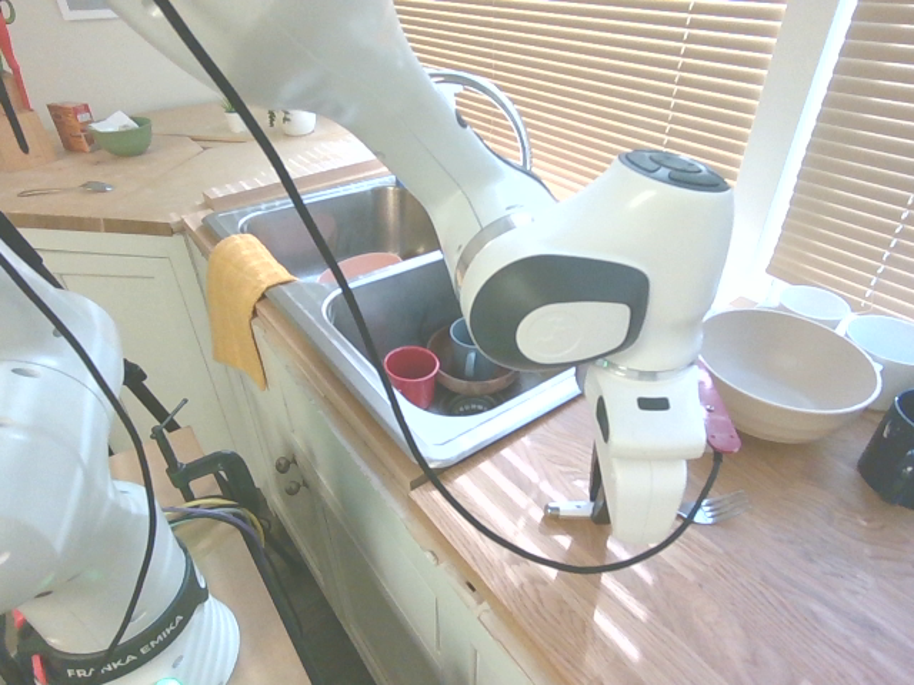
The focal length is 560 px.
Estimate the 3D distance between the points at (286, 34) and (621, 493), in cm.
33.0
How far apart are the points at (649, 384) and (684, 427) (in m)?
0.037
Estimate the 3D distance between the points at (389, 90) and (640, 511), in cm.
32.1
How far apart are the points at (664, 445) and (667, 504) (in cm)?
4.7
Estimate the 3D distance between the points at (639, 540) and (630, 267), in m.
0.202
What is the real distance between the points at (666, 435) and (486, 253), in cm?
16.8
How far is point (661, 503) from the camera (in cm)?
38.3
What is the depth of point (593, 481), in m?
0.542
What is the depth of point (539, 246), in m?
0.326
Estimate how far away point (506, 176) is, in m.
0.405
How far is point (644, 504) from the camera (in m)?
0.385
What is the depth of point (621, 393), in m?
0.390
